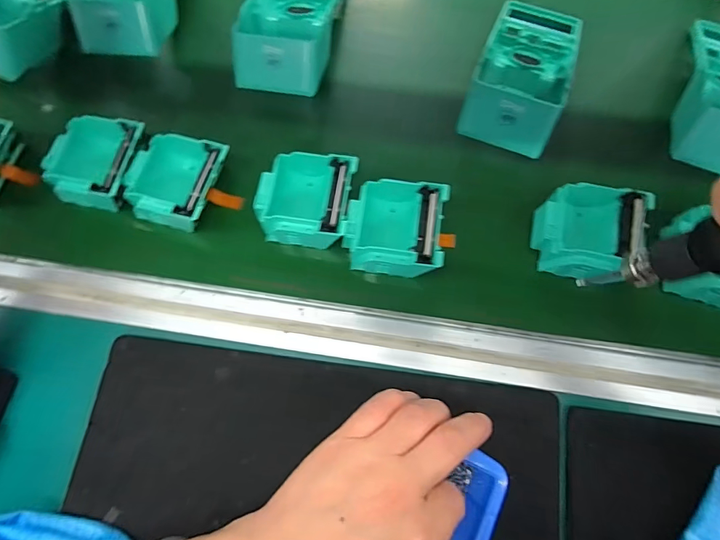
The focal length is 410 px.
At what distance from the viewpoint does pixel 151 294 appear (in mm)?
350

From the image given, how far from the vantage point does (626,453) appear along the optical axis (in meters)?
0.28

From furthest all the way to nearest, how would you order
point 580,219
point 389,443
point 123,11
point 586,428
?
point 123,11 → point 580,219 → point 586,428 → point 389,443

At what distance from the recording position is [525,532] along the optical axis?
280mm

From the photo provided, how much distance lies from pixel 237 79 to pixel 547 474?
422 mm

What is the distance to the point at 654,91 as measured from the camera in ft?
1.33

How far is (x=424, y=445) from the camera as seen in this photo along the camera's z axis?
0.738ft

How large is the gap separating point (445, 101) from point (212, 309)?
302 mm

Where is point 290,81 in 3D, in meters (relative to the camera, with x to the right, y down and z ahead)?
(-0.065, -0.178, 0.382)

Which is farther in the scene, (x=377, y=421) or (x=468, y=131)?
(x=468, y=131)

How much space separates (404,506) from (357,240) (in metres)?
0.19

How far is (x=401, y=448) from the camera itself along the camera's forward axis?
22.3cm

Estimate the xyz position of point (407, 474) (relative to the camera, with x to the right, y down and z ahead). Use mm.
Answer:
(25, 108, 215)

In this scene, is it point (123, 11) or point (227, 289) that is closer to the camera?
point (227, 289)

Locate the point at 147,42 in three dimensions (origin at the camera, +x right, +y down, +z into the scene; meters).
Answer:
(-0.208, -0.223, 0.401)

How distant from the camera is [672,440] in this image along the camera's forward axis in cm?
27.3

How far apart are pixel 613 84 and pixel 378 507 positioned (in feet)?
1.49

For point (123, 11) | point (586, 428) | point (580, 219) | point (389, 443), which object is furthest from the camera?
point (123, 11)

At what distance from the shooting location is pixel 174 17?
42.1cm

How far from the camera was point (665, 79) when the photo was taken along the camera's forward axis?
1.348ft

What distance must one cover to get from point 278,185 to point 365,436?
218 millimetres

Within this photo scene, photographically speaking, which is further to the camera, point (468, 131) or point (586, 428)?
point (468, 131)

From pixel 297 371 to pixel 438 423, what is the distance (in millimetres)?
123
